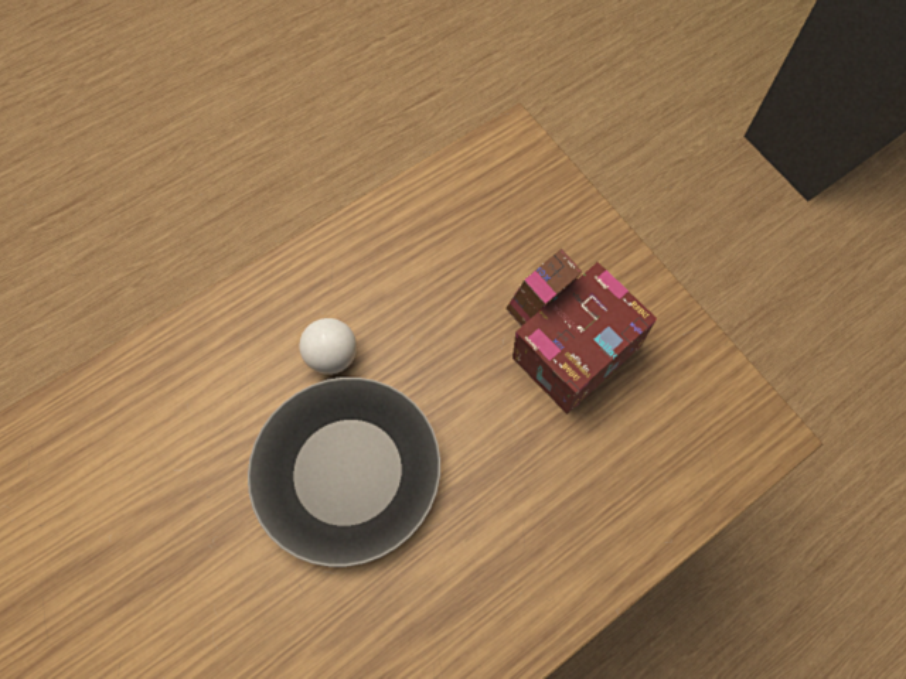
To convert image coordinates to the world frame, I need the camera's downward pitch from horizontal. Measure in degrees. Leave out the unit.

69

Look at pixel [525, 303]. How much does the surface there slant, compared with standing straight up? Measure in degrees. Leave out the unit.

0

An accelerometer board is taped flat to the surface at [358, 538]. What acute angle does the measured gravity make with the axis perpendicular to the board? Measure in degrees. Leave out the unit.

26

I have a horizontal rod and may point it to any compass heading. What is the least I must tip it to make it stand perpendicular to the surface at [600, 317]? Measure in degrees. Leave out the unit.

90

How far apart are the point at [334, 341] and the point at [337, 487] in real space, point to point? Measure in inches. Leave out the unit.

6.4

